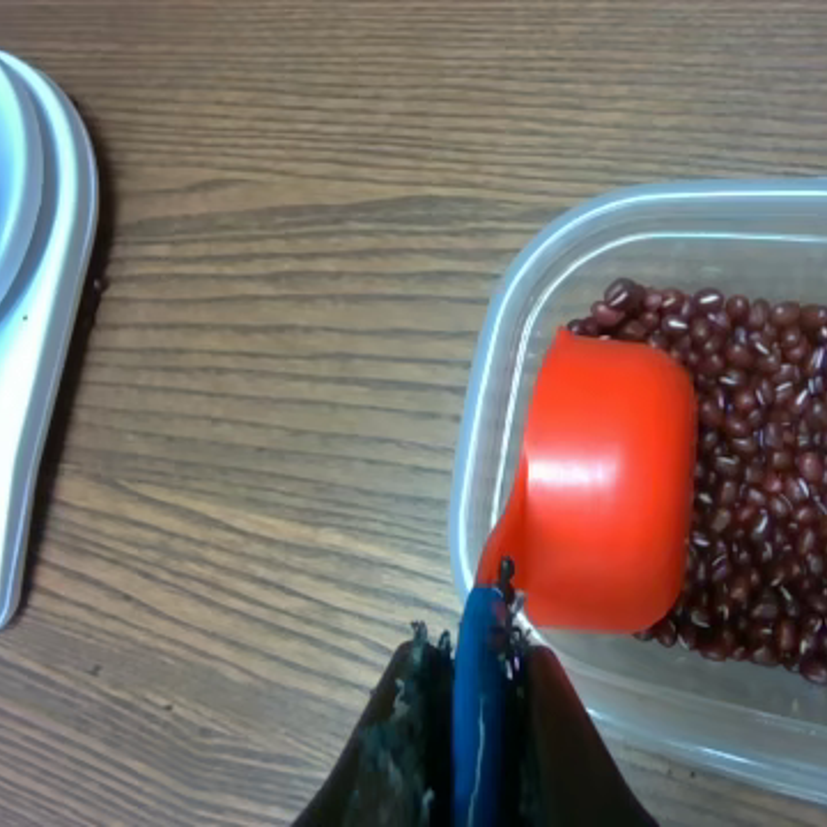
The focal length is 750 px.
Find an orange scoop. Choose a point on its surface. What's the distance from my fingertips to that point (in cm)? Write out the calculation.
Where the fingertips would meet: at (498, 684), depth ~ 9.5 cm
Orange scoop: at (589, 531), depth ~ 13.9 cm
Ahead = object depth - fingertip depth = 13.9 - 9.5 = 4.4 cm
Right of the fingertips ~ 1.7 cm
Down from the fingertips ~ -1.2 cm
Total distance = sqrt(ahead**2 + right**2 + down**2) = sqrt(4.4**2 + 1.7**2 + (-1.2)**2) = 4.9 cm
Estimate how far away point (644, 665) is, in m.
0.21
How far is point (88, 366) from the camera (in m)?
0.28
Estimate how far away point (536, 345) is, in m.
0.17
